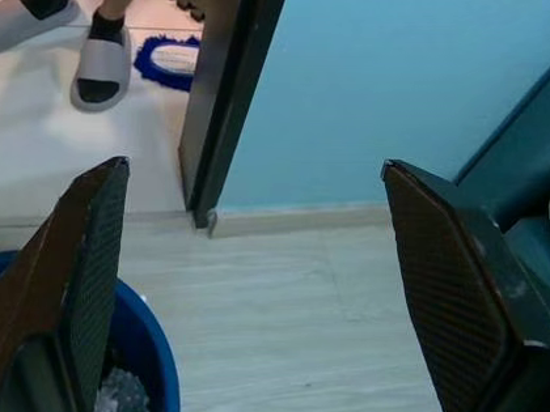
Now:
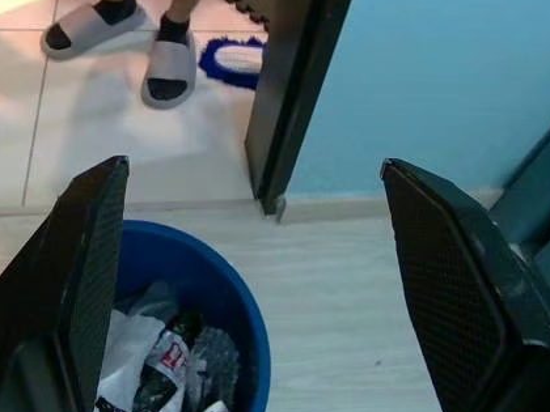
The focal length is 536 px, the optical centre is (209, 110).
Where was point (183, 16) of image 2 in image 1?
[117, 12]
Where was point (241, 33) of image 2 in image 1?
[180, 31]
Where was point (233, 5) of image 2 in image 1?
[174, 2]
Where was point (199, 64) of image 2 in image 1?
[134, 64]
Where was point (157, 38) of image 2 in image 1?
[89, 35]
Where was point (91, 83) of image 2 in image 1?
[15, 82]
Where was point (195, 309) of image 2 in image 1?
[108, 343]
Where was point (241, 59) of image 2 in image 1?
[178, 59]
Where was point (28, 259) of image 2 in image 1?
on the gripper
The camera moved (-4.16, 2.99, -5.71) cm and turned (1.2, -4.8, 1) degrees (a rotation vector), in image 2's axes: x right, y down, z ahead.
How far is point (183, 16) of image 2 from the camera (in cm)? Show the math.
In image 1: (117, 12)
Lens distortion: small
Without the rotation = (117, 12) rotated by (-1.2, 4.8, -1) degrees = (161, 26)
Disparity in x = 161 − 183 = -22 px
Pixels from centre = 161 − 209 = -48 px
Depth = (focal length × move right − pixels from centre × move ahead) / disparity = (536 × (-4.16) − (-48) × (-5.71)) / (-22) = (-2229.76 − 274.08) / (-22) = -2503.84 / (-22) = 113.8 cm
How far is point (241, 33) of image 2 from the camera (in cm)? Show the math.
In image 1: (180, 31)
Lens distortion: small
Without the rotation = (180, 31) rotated by (-1.2, 4.8, -1) degrees = (224, 43)
Disparity in x = 224 − 241 = -17 px
Pixels from centre = 224 − 209 = 15 px
Depth = (focal length × move right − pixels from centre × move ahead) / disparity = (536 × (-4.16) − 15 × (-5.71)) / (-17) = (-2229.76 − (-85.65)) / (-17) = -2144.11 / (-17) = 126.1 cm
